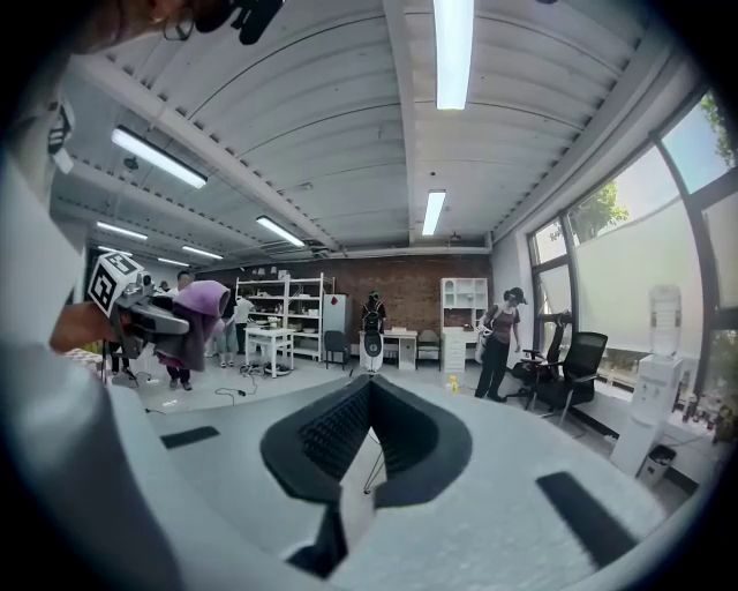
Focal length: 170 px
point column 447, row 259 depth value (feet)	12.9
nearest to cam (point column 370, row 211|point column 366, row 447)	point column 366, row 447
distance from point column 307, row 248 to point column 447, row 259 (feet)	11.4
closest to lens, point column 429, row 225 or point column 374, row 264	point column 429, row 225
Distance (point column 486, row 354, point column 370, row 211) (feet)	9.3
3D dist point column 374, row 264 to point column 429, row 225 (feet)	6.4
